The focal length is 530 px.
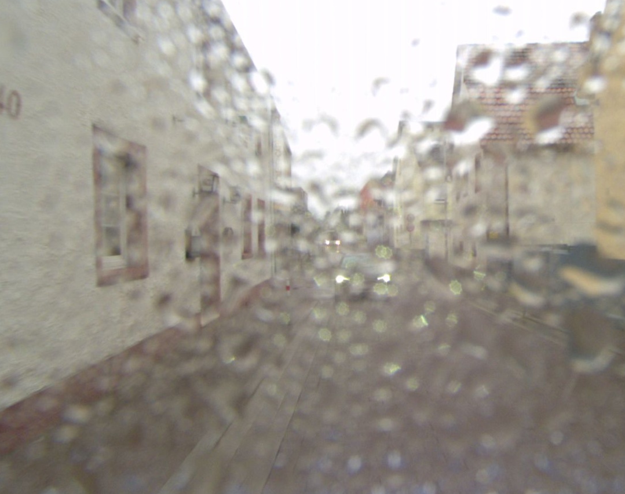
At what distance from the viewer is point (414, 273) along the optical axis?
28.9m

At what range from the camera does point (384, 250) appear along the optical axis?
63.0 m

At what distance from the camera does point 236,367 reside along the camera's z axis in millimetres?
7572

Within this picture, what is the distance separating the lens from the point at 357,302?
16.5 meters

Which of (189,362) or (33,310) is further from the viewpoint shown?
(189,362)

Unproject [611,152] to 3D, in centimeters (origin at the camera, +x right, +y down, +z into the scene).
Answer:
(518, -163, 842)

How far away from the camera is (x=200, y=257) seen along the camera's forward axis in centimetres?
1045

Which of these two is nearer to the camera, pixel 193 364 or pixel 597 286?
pixel 193 364

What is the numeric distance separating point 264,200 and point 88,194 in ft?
33.9

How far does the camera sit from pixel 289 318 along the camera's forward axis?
12596mm

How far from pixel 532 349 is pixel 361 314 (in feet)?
19.1

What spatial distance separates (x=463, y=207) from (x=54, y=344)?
19.6 metres

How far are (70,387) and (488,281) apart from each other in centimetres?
1543

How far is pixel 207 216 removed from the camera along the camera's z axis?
10.4 metres

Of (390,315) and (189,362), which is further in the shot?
(390,315)

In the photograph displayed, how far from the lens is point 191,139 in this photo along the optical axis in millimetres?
9006

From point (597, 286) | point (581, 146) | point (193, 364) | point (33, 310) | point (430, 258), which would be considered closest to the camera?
point (33, 310)

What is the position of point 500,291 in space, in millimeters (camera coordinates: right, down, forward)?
(6325, 1484, 16774)

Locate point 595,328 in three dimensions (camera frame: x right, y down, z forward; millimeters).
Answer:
(5323, 1519, 9133)

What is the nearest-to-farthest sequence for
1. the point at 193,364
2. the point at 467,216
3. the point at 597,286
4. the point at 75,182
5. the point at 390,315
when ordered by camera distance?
the point at 75,182
the point at 193,364
the point at 597,286
the point at 390,315
the point at 467,216

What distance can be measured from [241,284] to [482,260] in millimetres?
10139

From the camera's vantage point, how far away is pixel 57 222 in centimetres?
503

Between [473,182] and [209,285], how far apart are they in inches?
519
